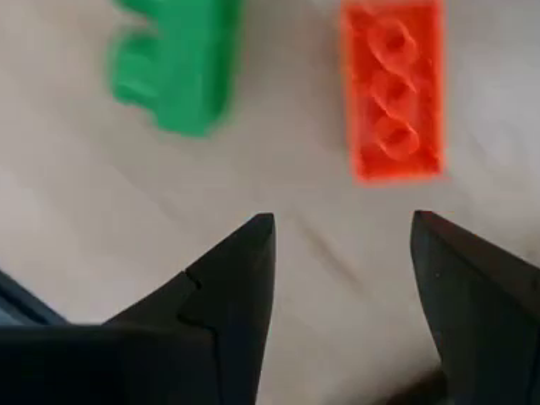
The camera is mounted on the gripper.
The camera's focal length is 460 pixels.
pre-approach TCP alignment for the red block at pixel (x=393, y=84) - 0.022 m right, then 0.022 m up.
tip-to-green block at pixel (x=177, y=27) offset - 0.047 m left, then 0.041 m up, then 0.048 m forward.
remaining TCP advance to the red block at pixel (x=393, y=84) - 0.058 m.
